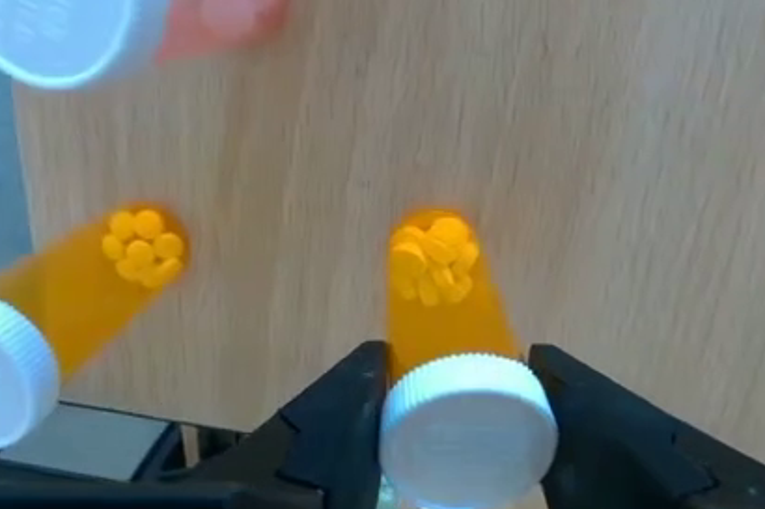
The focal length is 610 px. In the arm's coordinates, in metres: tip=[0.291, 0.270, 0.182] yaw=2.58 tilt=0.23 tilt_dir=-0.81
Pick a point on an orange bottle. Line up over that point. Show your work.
Orange bottle: pixel (452, 383)
Spot straight below the gripper: (461, 373)
Gap right in the picture ≈ 0.002 m
Gap up in the picture ≈ 0.013 m
Picture right, in the arm's axes = (cos(yaw), sin(yaw)) = (cos(2.58), sin(2.58)) = (-0.846, 0.533)
Picture up, in the arm's axes = (-sin(yaw), cos(yaw)) = (-0.533, -0.846)
Move = gap right · picture right + gap up · picture up = 0.002 · (-0.846, 0.533) + 0.013 · (-0.533, -0.846) = (-0.009, -0.010) m
New position = tip + move = (0.291, 0.270) + (-0.009, -0.010) = (0.282, 0.260) m
Length of the move = √((-0.009)² + (-0.010)²) = 0.013 m
Lined up before moving (within 0.02 m)? 0.013 < 0.02, so yes
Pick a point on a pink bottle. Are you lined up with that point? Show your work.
Pink bottle: pixel (105, 2)
Spot straight below the gripper: (461, 373)
Gap right in the picture ≈ -0.037 m
Gap up in the picture ≈ 0.059 m
Picture right, in the arm's axes = (cos(yaw), sin(yaw)) = (cos(2.58), sin(2.58)) = (-0.846, 0.533)
Picture up, in the arm's axes = (-sin(yaw), cos(yaw)) = (-0.533, -0.846)
Move = gap right · picture right + gap up · picture up = -0.037 · (-0.846, 0.533) + 0.059 · (-0.533, -0.846) = (0.000, -0.070) m
New position = tip + move = (0.291, 0.270) + (0.000, -0.070) = (0.291, 0.200) m
Length of the move = √(0.000² + (-0.070)²) = 0.070 m
Lined up (within 0.02 m)? 0.070 ≥ 0.02, so no
